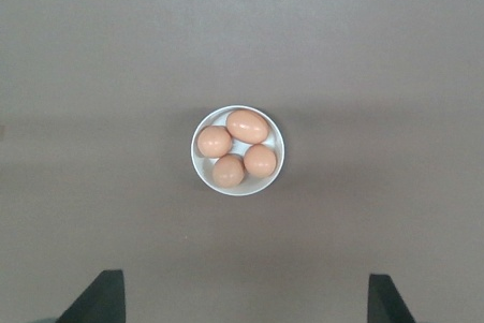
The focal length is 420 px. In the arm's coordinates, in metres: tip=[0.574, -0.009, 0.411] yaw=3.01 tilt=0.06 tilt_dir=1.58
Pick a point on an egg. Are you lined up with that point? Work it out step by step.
Egg: at (247, 125)
Spot straight below the gripper: (263, 126)
Offset right in the picture ≈ -0.021 m
Offset up in the picture ≈ 0.003 m
Picture right, in the arm's axes = (cos(yaw), sin(yaw)) = (cos(3.01), sin(3.01)) = (-0.991, 0.131)
Picture up, in the arm's axes = (-sin(yaw), cos(yaw)) = (-0.131, -0.991)
Move = offset right × picture right + offset up × picture up = -0.021 × (-0.991, 0.131) + 0.003 × (-0.131, -0.991) = (0.020, -0.006) m
Target = tip + move = (0.574, -0.009) + (0.020, -0.006) = (0.594, -0.015) m
Distance to move = √(0.020² + (-0.006)²) = 0.021 m
Lined up (within 0.02 m)? 0.021 ≥ 0.02, so no
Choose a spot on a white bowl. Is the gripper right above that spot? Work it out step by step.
White bowl: at (251, 184)
Spot straight below the gripper: (263, 126)
Offset right in the picture ≈ -0.017 m
Offset up in the picture ≈ -0.079 m
Picture right, in the arm's axes = (cos(yaw), sin(yaw)) = (cos(3.01), sin(3.01)) = (-0.991, 0.131)
Picture up, in the arm's axes = (-sin(yaw), cos(yaw)) = (-0.131, -0.991)
Move = offset right × picture right + offset up × picture up = -0.017 × (-0.991, 0.131) + (-0.079) × (-0.131, -0.991) = (0.027, 0.076) m
Target = tip + move = (0.574, -0.009) + (0.027, 0.076) = (0.601, 0.067) m
Distance to move = √(0.027² + 0.076²) = 0.081 m
Lined up (within 0.02 m)? 0.081 ≥ 0.02, so no
